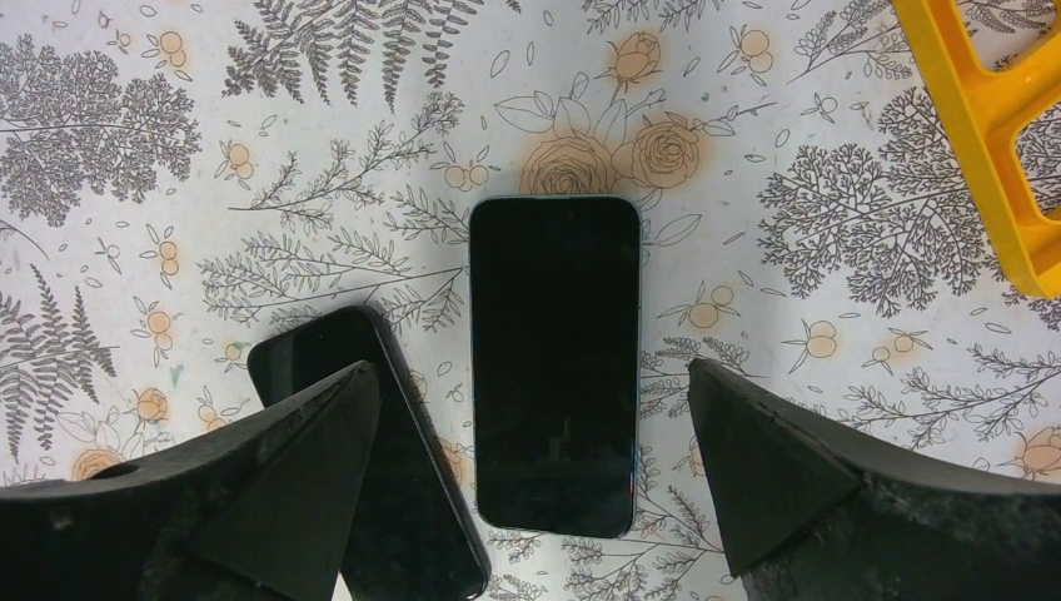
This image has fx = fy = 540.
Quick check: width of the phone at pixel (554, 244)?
0.070 m
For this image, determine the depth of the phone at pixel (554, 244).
0.219 m
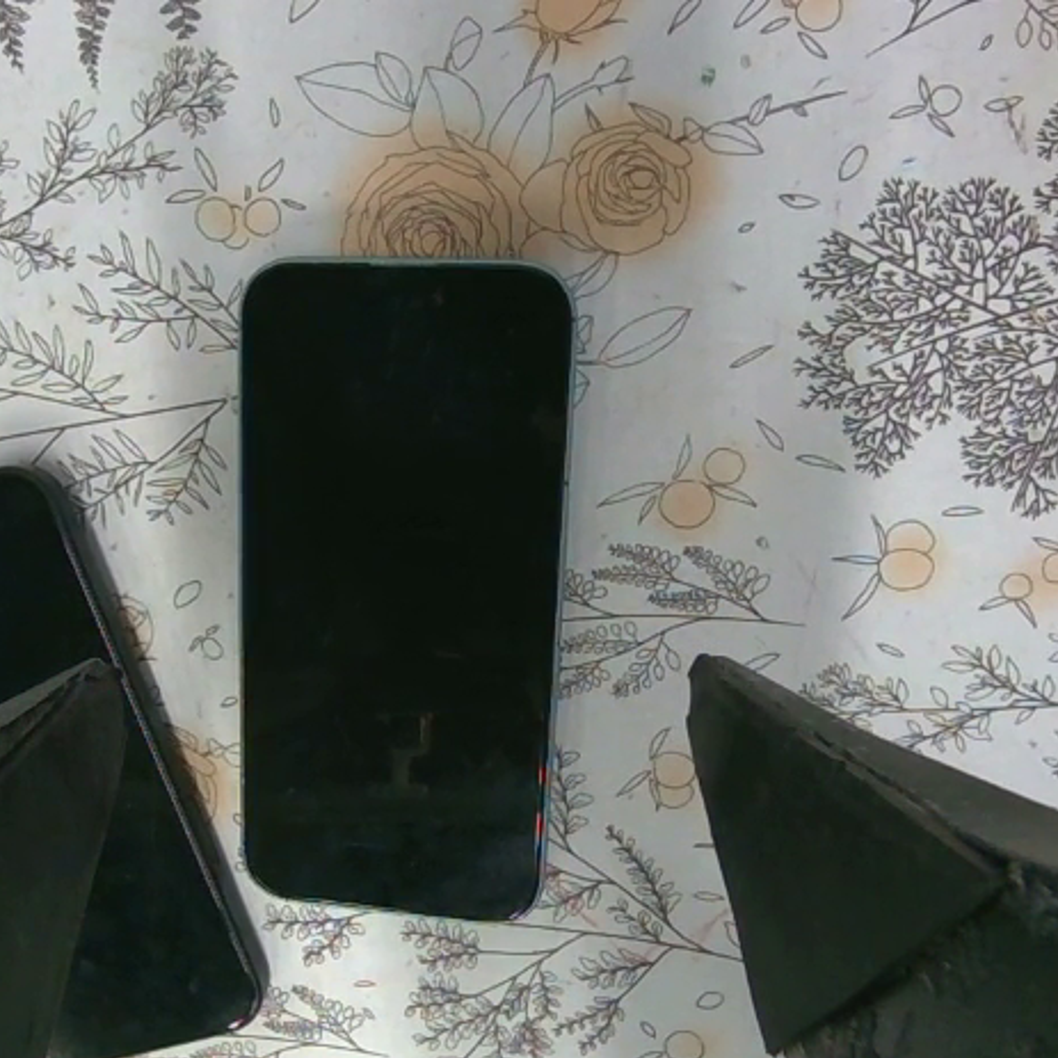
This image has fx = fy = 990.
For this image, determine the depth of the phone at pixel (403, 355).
0.206 m
